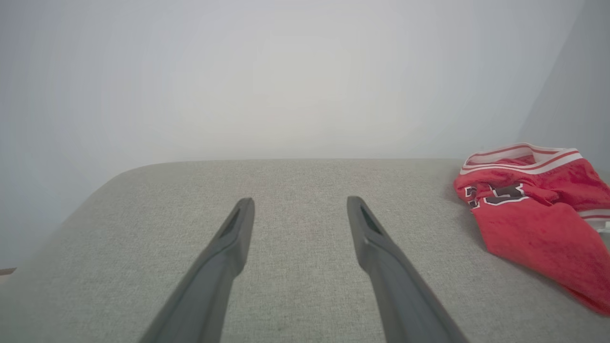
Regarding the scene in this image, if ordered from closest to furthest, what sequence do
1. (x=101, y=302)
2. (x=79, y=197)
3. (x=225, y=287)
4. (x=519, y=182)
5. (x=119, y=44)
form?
(x=225, y=287) → (x=101, y=302) → (x=519, y=182) → (x=119, y=44) → (x=79, y=197)

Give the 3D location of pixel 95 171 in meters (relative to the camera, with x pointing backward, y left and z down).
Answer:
(-0.632, 0.586, -0.030)

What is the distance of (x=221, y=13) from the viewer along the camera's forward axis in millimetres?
469

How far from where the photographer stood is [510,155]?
33.0 centimetres

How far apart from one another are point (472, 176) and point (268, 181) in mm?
296

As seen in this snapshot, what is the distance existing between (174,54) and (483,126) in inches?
32.19

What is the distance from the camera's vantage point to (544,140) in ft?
2.501

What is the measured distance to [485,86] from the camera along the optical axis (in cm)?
59.3

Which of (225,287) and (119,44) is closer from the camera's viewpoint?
(225,287)

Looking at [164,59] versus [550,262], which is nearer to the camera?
[550,262]

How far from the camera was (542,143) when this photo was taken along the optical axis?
0.765 m

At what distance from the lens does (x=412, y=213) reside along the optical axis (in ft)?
1.022

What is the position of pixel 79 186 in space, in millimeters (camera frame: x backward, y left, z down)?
(-651, 654, 12)

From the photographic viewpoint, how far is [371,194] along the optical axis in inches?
13.65

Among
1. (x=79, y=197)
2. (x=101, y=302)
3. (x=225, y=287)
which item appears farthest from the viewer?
(x=79, y=197)

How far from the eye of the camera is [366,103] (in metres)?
0.595

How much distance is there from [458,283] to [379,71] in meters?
0.492

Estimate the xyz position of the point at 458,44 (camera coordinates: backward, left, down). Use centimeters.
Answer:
(-53.6, -36.2, -32.5)

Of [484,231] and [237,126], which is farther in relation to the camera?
[237,126]

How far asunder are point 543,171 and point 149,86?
734 mm

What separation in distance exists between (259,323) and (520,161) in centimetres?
38.8

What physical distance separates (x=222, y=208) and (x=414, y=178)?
0.308 meters

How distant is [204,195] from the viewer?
0.347 metres
